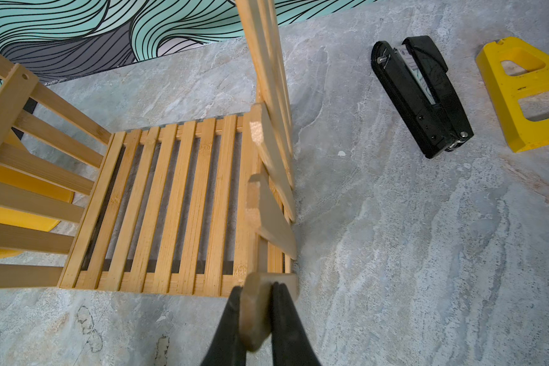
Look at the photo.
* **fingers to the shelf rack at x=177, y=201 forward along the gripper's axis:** 15.7 cm
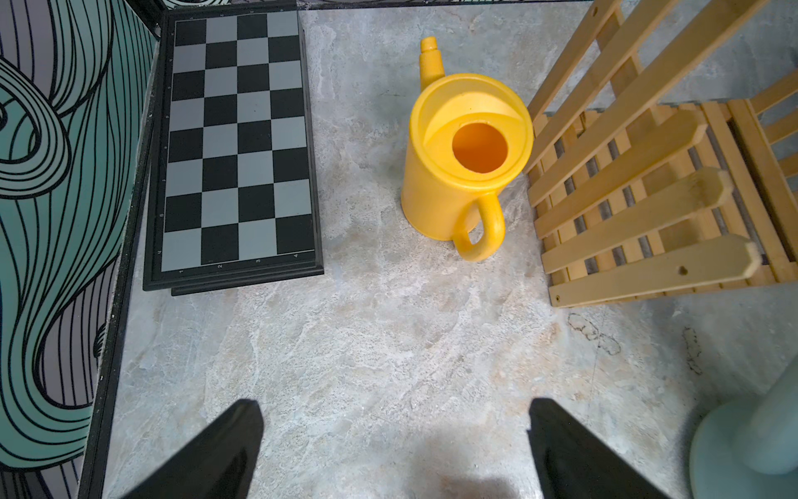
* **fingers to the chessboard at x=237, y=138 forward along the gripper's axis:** 25.3 cm
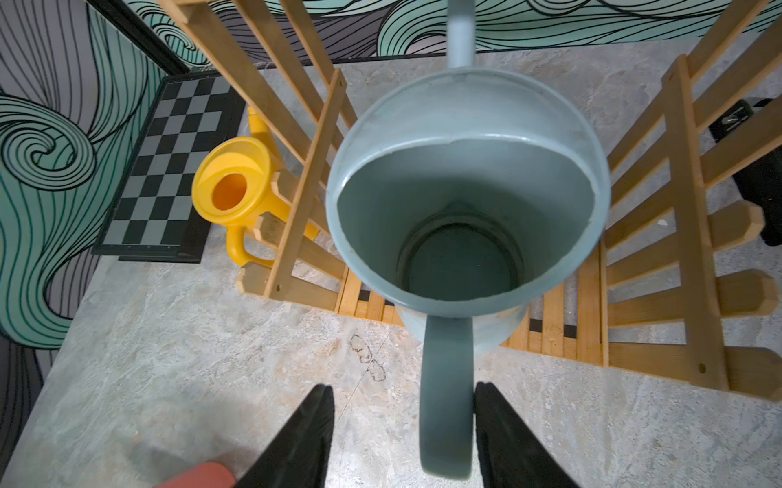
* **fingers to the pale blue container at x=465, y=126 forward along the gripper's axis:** 5.2 cm
